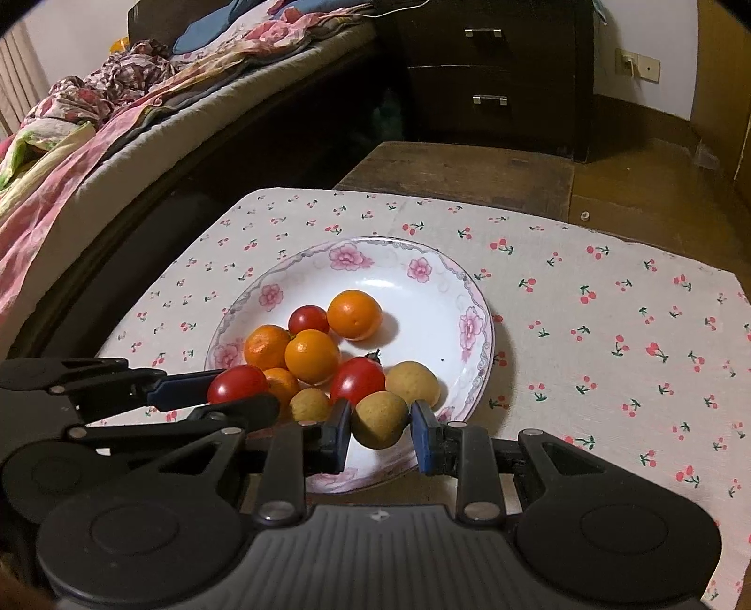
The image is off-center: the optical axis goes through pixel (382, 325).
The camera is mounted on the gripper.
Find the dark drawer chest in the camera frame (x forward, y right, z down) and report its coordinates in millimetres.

[694, 309, -646]

